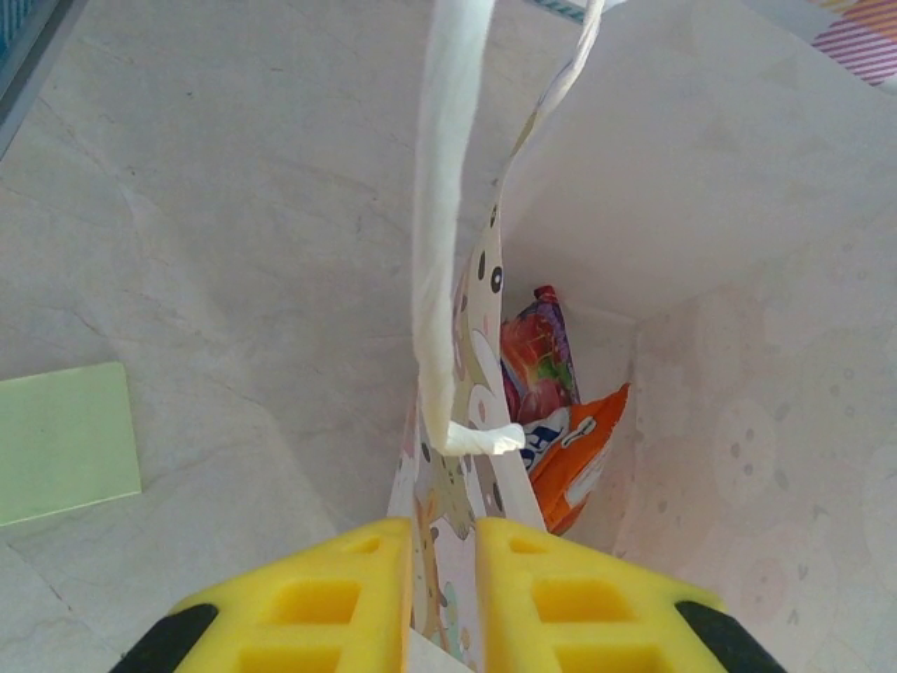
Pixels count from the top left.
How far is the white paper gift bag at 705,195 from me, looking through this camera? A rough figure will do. about 9 in
